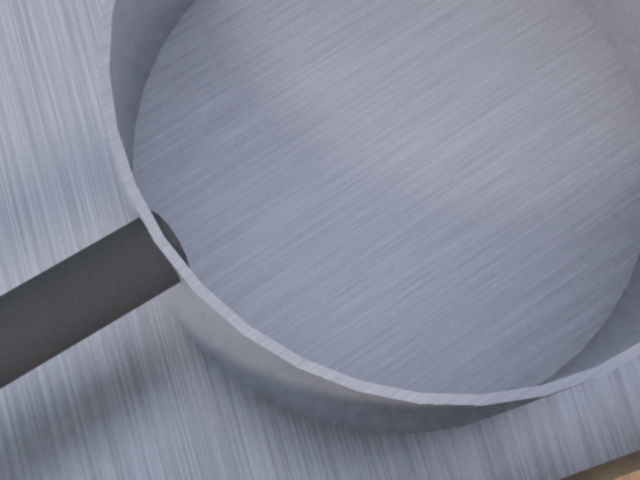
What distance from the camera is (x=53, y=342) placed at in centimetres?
39.7

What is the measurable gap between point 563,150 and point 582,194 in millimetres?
18

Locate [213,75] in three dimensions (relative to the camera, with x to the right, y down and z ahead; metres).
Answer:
(-0.038, -0.059, 0.536)

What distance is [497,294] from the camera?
1.732 ft

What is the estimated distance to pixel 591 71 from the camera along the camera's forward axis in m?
0.550

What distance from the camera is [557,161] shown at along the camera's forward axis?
541 millimetres

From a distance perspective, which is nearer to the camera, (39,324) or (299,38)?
(39,324)

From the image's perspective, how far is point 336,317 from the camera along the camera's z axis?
52.1cm

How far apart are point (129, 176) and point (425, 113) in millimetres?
160

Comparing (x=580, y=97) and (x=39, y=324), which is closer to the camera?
(x=39, y=324)

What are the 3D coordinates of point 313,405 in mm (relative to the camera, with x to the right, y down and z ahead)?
(-2, 53, 475)

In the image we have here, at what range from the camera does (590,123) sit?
54.5cm

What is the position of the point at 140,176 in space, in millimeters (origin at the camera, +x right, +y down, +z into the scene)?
(-63, -22, 525)

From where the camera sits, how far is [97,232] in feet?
1.718

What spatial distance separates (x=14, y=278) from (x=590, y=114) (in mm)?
216

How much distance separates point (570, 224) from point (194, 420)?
151 mm

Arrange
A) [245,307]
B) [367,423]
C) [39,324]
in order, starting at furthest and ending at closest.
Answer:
[245,307] > [367,423] > [39,324]

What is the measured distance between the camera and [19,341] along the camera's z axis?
39.1cm

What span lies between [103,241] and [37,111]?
0.450 ft

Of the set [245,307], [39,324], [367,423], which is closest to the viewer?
[39,324]

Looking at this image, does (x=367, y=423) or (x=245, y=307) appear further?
(x=245, y=307)

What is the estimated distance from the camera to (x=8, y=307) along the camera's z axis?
394 millimetres

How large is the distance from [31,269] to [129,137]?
0.194ft
